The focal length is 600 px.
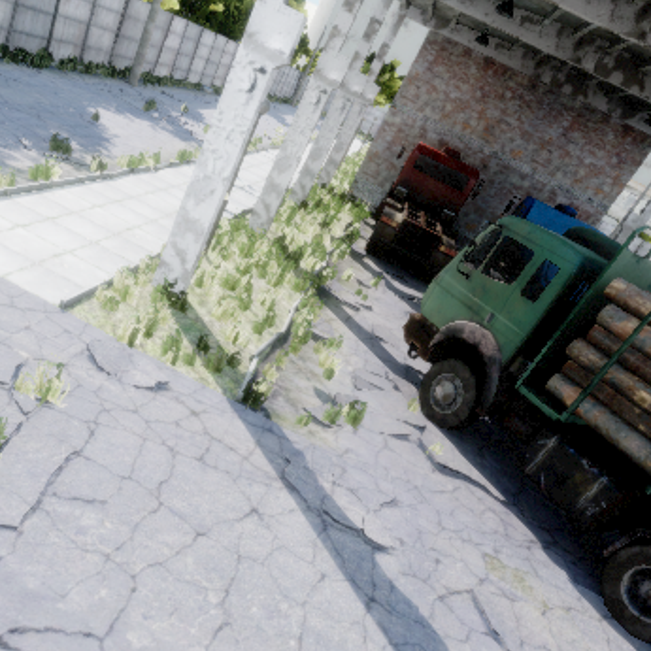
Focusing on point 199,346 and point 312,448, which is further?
point 199,346

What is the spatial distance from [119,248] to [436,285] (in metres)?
6.17

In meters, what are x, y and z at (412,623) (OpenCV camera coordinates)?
(0.91, 3.23, 6.37)

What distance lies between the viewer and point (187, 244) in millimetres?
10653

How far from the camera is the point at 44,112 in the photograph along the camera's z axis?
61.3 feet

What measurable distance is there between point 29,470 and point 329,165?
25.8 m

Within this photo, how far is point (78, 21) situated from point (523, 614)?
30.3 m

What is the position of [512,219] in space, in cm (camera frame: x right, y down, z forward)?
(301, -168, 1100)

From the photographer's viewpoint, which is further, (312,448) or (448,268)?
(448,268)

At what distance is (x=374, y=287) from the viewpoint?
1819 centimetres

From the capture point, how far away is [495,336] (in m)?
10.7

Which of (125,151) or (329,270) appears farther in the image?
(125,151)

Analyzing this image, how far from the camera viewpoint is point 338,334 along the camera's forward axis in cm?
1330

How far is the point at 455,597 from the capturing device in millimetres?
7162

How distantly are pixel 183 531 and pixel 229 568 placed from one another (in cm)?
61

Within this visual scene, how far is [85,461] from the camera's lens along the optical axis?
6.05 metres

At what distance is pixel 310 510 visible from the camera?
7259mm

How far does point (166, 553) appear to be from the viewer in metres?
5.49

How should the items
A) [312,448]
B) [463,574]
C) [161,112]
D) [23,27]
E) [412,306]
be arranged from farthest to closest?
[161,112], [23,27], [412,306], [312,448], [463,574]

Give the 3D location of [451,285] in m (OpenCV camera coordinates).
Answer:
(2.19, -0.64, 11.58)

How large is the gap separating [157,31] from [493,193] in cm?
2143

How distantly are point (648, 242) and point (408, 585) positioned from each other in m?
92.2

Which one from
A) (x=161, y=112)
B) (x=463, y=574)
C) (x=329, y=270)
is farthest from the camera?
(x=161, y=112)
